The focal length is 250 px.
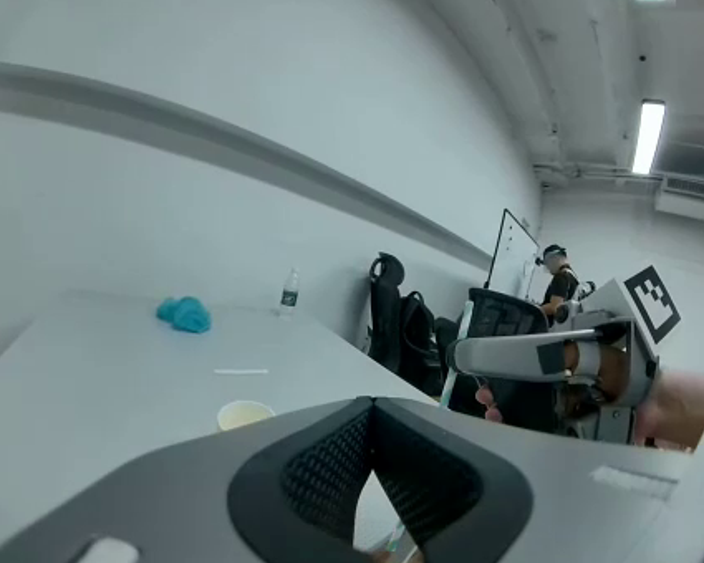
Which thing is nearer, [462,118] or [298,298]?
[298,298]

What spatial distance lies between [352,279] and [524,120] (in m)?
2.686

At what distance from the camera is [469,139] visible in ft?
5.997

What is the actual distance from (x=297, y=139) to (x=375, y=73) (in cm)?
67.0

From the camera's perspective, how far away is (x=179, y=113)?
30.79 inches

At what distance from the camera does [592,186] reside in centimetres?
270.5

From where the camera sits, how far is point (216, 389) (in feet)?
1.532

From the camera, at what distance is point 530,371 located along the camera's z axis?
139 mm

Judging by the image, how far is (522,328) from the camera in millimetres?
696

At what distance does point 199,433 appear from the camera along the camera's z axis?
1.127 ft

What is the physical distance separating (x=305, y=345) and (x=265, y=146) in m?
0.895

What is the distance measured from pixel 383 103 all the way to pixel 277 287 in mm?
1192

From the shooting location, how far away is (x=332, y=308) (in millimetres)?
1542

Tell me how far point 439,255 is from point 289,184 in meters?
1.430

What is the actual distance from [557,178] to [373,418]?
14.697ft

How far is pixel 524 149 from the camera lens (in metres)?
2.631

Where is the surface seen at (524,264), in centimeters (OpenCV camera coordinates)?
(167.1, -17.2, 211.8)

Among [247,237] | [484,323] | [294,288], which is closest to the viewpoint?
[484,323]

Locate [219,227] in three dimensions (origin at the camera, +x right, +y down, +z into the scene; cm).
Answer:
(-59.7, -24.1, 105.2)

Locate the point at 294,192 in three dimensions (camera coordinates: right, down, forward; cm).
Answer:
(-29.8, -45.1, 122.6)

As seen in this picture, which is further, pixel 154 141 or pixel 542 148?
pixel 542 148

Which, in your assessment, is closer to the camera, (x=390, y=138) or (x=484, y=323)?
(x=484, y=323)

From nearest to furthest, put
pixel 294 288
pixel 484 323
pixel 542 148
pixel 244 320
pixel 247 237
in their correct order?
pixel 484 323
pixel 244 320
pixel 294 288
pixel 247 237
pixel 542 148
